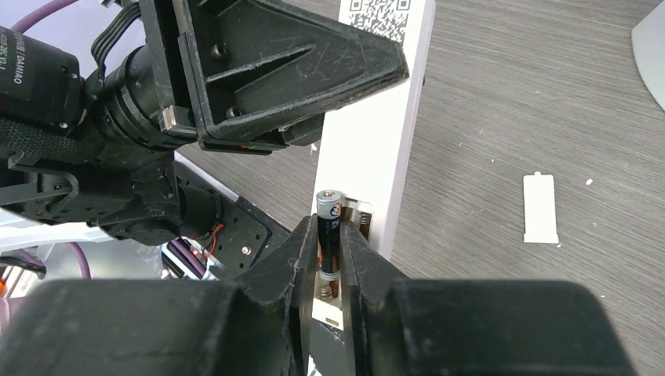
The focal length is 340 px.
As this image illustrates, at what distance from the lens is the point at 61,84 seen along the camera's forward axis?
175 mm

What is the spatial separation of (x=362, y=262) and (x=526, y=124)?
301 mm

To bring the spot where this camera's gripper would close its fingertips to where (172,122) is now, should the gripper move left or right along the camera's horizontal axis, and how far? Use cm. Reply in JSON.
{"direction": "left", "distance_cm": 6.4}

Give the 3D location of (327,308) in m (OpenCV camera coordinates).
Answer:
(-0.003, 0.053, 0.151)

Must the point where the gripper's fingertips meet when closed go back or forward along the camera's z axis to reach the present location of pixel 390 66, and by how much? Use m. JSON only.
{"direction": "back", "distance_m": 0.027}

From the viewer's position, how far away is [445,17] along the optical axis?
37.4 cm

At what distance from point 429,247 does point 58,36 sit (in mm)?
584

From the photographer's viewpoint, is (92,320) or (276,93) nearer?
(92,320)

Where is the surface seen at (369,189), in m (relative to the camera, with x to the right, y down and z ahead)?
(0.014, 0.000, 0.137)

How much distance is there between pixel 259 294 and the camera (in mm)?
70

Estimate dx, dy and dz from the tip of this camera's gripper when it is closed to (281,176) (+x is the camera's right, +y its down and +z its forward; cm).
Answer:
(-6.2, -3.2, 27.0)

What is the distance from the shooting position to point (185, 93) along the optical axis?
0.152 m

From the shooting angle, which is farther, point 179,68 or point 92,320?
point 179,68

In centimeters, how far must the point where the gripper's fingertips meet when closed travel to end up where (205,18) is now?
10.9

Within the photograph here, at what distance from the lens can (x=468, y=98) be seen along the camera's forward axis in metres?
0.349

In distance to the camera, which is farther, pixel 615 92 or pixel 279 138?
pixel 615 92

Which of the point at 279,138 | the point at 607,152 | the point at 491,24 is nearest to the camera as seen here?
the point at 279,138

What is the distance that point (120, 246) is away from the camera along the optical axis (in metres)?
0.504

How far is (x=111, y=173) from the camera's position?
0.775ft

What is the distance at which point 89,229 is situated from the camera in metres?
0.303

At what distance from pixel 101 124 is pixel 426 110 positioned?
0.961 feet

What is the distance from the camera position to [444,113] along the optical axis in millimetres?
356

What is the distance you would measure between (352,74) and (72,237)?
318 millimetres

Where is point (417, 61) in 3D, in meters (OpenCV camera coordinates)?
(0.032, -0.049, 0.131)

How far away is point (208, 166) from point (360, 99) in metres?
0.379

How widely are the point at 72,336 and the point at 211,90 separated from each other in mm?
129

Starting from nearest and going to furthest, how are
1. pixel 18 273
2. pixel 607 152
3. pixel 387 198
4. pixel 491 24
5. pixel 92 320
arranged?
pixel 92 320, pixel 387 198, pixel 607 152, pixel 491 24, pixel 18 273
